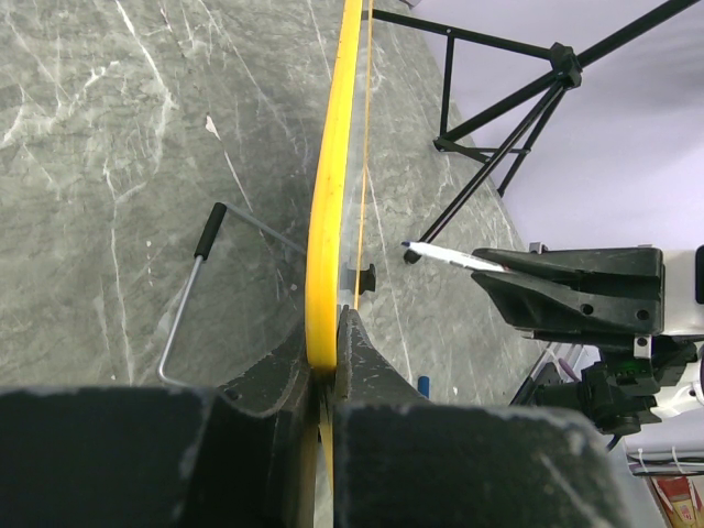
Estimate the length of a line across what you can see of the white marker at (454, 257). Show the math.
Actual size ≈ 7.5 cm
Opposite edges: (403, 243), (505, 272)
Apparent size = √((505 − 403)² + (272 − 243)²) = 106 px
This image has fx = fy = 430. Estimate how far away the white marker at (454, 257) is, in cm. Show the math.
Distance from the camera = focal length × actual size ÷ apparent size = 430 × 7.5 ÷ 106 = 30.4 cm
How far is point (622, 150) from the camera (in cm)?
73.5
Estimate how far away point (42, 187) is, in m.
0.27
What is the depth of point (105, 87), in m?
0.32
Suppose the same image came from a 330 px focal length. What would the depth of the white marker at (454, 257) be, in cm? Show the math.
Distance from the camera = focal length × actual size ÷ apparent size = 330 × 7.5 ÷ 106 = 23.3 cm
